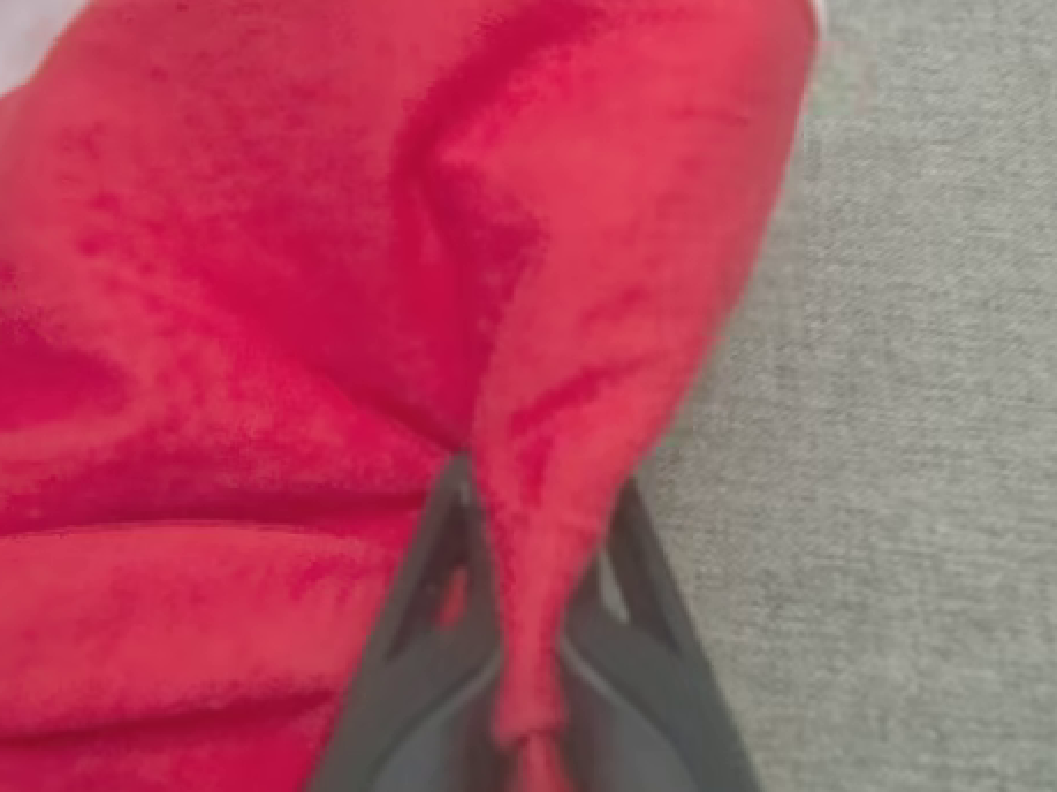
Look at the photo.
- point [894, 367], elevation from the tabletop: 0.0 centimetres
